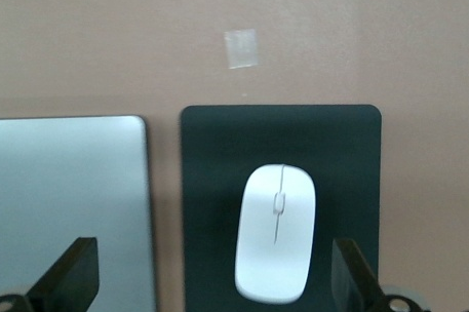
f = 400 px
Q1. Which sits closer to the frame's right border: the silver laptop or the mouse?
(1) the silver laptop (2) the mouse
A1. 2

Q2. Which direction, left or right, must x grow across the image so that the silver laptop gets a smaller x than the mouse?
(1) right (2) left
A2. 1

